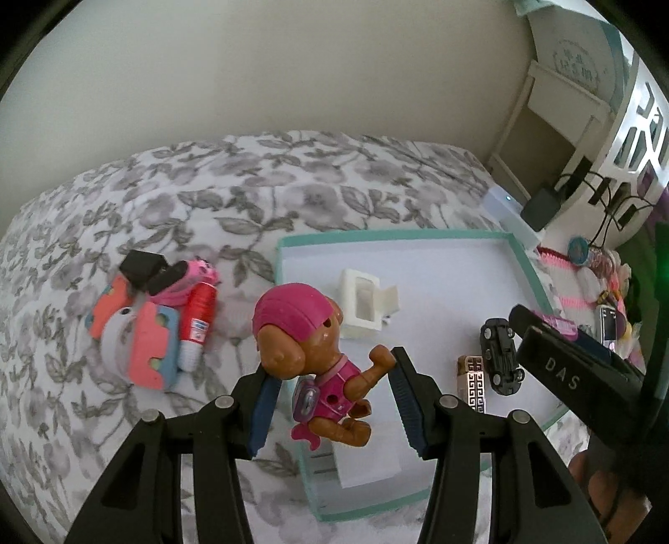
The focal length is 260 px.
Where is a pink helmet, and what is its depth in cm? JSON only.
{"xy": [298, 309], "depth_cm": 9.3}
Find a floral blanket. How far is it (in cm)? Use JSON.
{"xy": [221, 201], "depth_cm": 27.3}
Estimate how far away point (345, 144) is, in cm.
37.0
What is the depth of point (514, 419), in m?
0.06
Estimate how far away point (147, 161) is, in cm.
32.5
